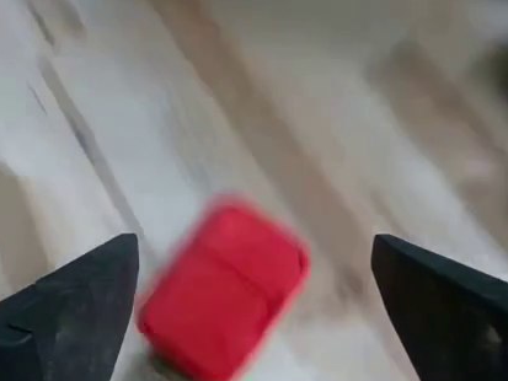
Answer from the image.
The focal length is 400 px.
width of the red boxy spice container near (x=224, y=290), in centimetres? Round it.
about 4 centimetres
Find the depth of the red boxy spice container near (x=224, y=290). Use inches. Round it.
about 6 inches
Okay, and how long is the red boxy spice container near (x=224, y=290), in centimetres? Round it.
about 7 centimetres
